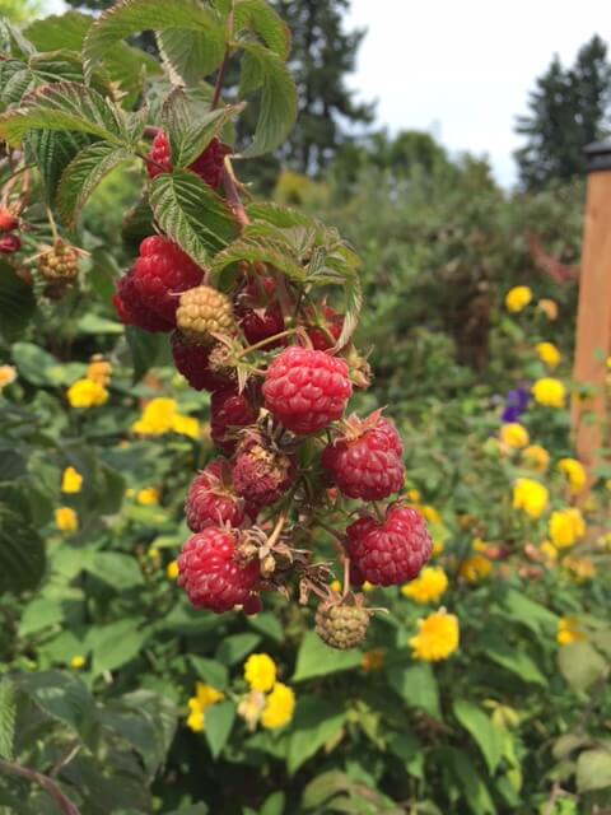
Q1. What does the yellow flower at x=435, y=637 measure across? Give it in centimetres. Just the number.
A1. 3

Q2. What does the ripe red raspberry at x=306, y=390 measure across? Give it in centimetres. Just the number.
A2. 2

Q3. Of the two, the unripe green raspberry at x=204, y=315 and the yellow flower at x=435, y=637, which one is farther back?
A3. yellow flower

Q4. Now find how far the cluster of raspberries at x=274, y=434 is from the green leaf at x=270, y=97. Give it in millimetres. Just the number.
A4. 103

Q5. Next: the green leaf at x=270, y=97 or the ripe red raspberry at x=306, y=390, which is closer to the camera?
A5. ripe red raspberry

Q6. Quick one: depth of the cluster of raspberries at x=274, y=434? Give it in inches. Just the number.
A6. 12

